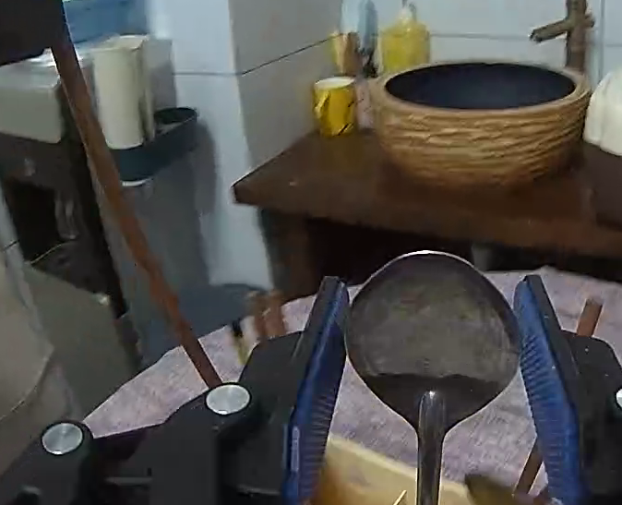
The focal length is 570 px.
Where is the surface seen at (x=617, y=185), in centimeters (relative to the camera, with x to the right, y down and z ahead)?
(39.8, -7.9, 66.1)

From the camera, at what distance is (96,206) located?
0.95 m

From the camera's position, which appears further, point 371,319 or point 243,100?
point 243,100

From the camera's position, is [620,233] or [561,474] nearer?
[561,474]

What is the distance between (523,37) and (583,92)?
32.0cm

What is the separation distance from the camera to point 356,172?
3.256ft

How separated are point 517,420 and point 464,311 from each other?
39.9 centimetres

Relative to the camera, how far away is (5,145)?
974 mm

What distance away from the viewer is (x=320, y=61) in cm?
119.5

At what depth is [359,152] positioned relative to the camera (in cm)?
107.7

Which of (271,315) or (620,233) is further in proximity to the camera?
(620,233)

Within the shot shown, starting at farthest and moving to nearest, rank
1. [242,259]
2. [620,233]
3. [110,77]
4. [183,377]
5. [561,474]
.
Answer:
1. [242,259]
2. [110,77]
3. [620,233]
4. [183,377]
5. [561,474]

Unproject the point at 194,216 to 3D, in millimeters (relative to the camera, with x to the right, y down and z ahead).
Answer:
(-249, -70, 1193)

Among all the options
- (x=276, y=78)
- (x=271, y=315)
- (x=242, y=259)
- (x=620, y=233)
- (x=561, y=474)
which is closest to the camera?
(x=561, y=474)

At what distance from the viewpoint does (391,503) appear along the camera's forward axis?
0.970ft

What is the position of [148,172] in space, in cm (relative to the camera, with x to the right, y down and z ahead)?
(-27.8, -12.5, 92.7)

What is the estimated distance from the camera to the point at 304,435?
0.08 meters

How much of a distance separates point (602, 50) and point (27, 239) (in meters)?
1.27

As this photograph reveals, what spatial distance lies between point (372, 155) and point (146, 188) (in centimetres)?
42.7

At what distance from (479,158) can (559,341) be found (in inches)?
29.63

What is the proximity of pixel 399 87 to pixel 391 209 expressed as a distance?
270mm

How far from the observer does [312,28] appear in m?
1.14

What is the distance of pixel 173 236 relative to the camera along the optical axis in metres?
1.15
